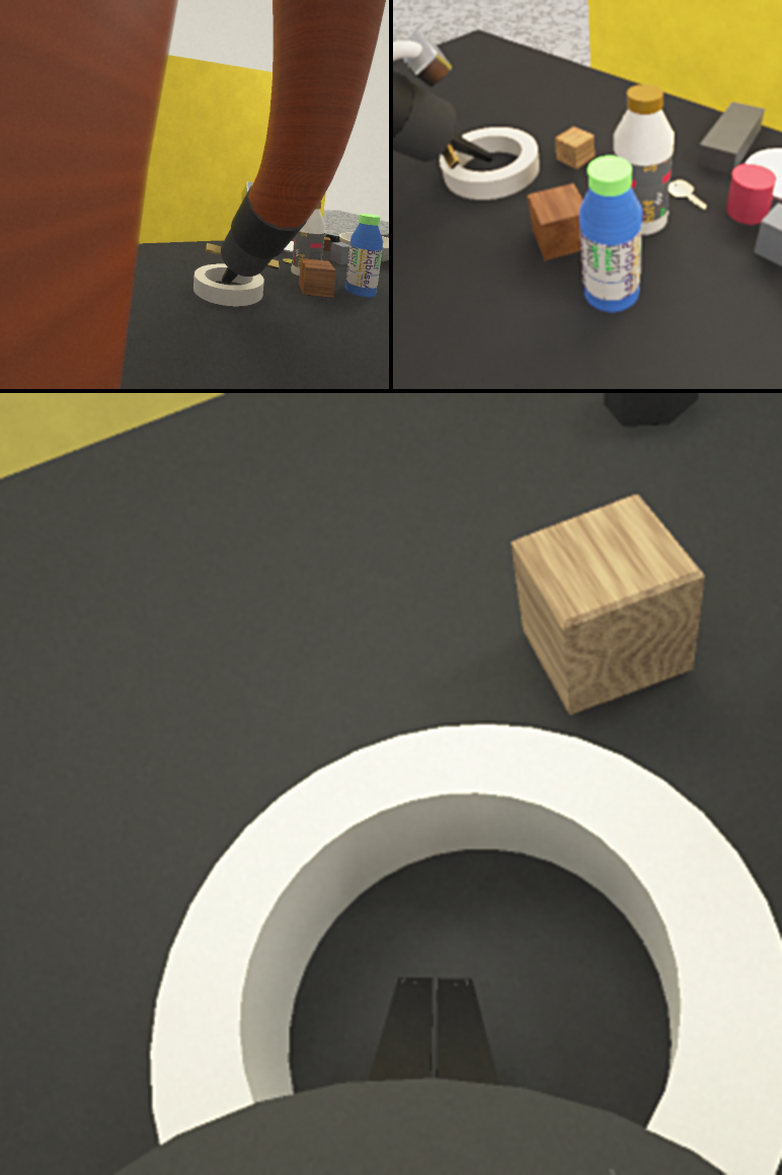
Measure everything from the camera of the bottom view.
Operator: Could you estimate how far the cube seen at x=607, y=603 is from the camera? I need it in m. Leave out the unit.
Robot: 0.153
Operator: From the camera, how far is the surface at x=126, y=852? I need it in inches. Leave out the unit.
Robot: 7.5
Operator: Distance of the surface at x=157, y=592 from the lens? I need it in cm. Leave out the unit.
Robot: 24.8
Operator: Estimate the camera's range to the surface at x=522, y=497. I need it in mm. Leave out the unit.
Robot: 228
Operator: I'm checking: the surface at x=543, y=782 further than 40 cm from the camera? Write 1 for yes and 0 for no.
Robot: 0
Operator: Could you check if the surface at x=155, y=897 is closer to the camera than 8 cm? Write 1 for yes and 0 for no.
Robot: 0
